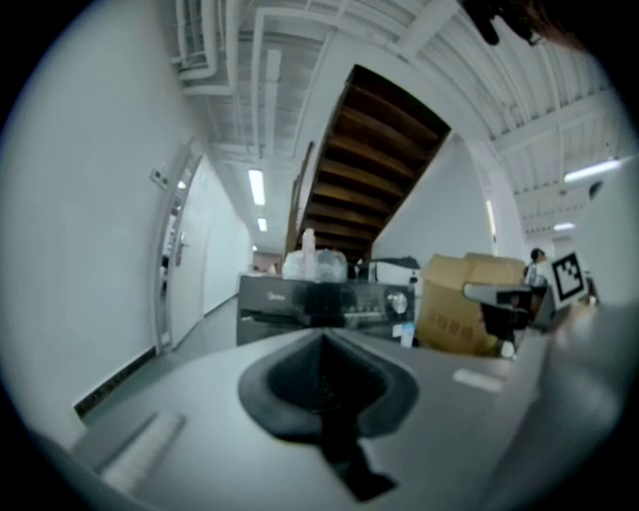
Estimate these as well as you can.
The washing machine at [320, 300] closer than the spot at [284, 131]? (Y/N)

Y

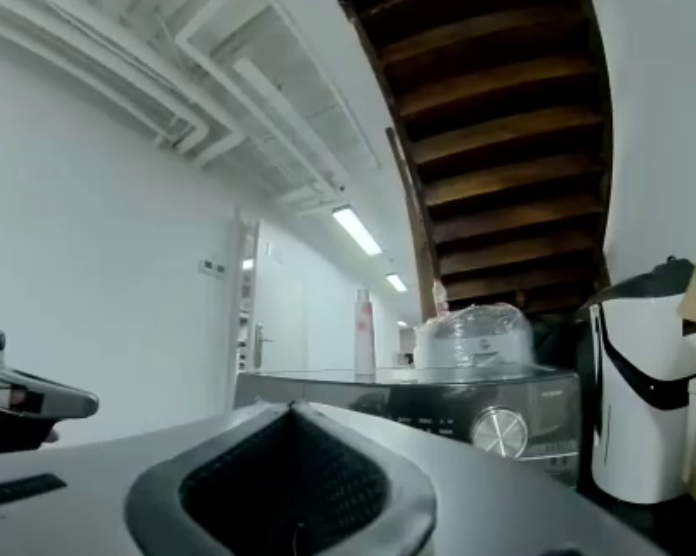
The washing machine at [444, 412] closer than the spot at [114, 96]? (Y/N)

Y

